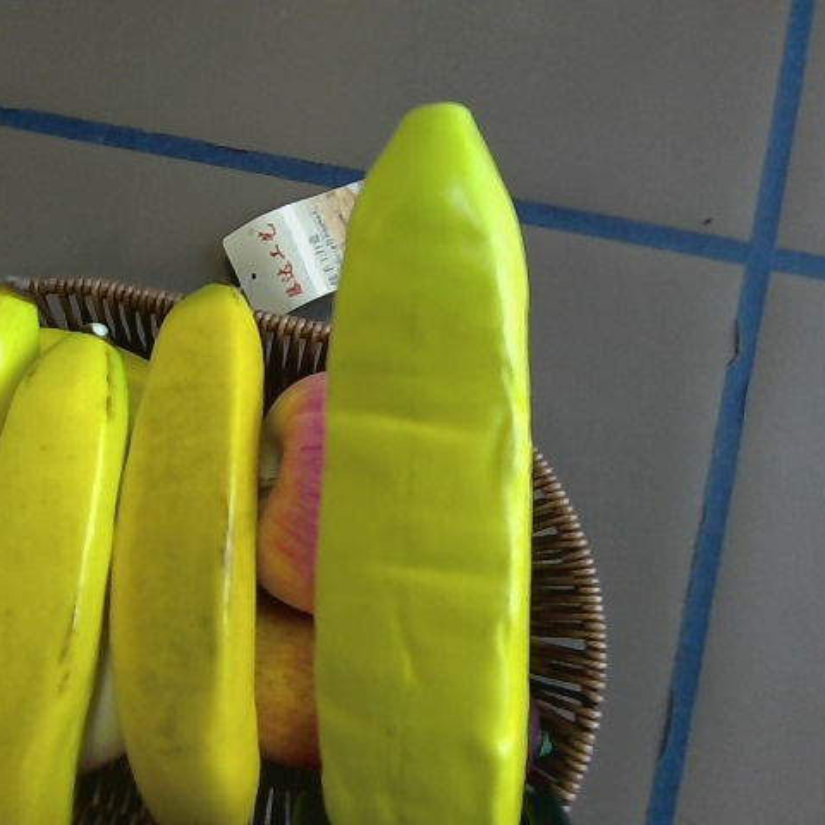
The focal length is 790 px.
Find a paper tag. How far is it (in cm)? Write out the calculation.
Location: (286, 256)
Edge pixels: (287, 205), (325, 292)
Apparent size = √((325 − 287)² + (292 − 205)²) = 95 px
True size ≈ 4.1 cm
Depth = focal length × true size ÷ apparent size = 790 × 4.1 ÷ 95 = 34.1 cm
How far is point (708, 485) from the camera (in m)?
0.318
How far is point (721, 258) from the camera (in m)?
0.329
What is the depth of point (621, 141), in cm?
33.8
